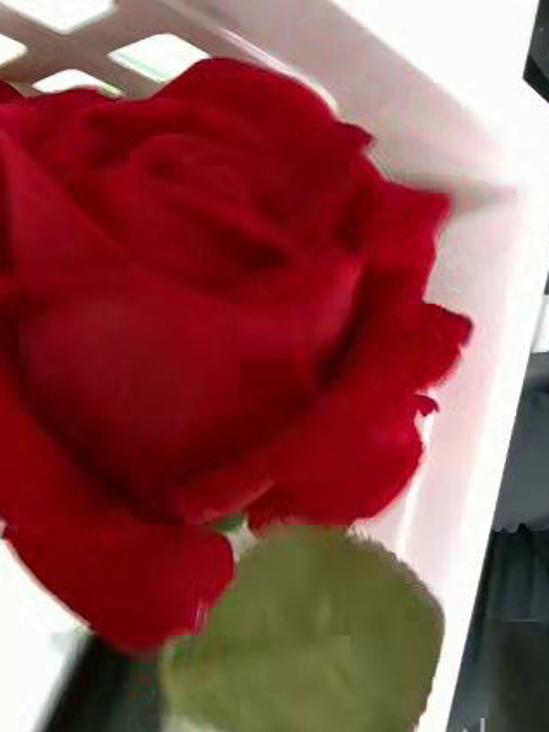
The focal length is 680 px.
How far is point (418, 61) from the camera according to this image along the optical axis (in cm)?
12.5

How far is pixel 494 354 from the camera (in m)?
0.196

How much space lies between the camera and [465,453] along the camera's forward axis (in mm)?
202

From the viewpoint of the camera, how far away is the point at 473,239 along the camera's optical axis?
195mm

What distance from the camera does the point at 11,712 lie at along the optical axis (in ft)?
0.726

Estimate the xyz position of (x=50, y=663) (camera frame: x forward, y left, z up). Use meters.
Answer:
(0.227, 0.070, -0.094)

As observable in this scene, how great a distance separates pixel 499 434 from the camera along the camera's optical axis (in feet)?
0.652

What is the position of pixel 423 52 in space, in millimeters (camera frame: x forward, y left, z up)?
(125, -29, 61)

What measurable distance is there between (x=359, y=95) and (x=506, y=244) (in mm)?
72

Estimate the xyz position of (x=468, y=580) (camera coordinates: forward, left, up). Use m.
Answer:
(0.205, -0.058, -0.064)

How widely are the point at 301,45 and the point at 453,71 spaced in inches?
1.29

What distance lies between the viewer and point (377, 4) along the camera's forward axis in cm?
11.4

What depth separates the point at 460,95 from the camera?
0.136m

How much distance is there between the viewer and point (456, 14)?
0.312m
